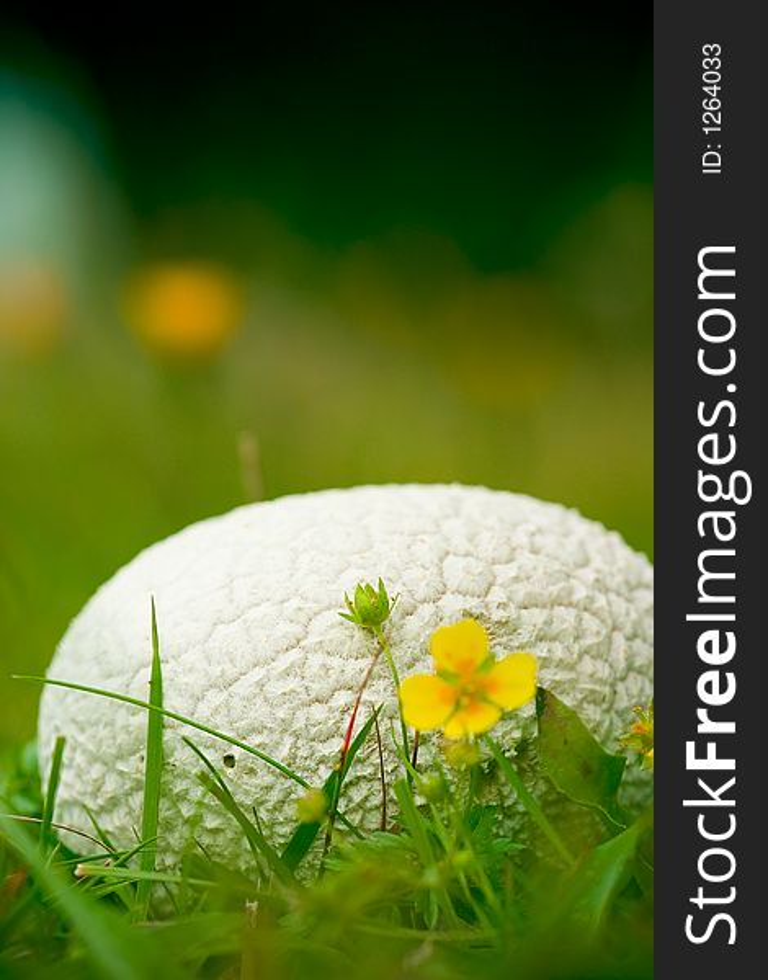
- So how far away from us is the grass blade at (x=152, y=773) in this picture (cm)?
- 16.6 cm
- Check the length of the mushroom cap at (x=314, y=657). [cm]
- 6.4 cm
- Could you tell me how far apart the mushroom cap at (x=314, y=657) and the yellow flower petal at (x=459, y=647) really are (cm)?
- 2.2 cm
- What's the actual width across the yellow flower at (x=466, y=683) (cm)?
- 1.2 cm
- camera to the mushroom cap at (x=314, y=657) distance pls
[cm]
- 16.9 cm
